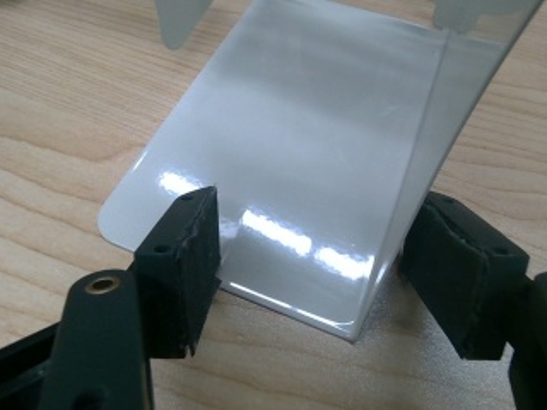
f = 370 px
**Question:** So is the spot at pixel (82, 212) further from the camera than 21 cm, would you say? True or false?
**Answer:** False.

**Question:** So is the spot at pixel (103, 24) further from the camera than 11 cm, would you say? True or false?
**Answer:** True.

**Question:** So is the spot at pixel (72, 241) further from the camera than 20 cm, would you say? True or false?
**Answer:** False.

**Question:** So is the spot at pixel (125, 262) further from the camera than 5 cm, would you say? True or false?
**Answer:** True.

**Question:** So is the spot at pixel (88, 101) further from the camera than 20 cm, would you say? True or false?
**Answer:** False.

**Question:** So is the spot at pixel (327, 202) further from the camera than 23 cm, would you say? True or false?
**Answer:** False.

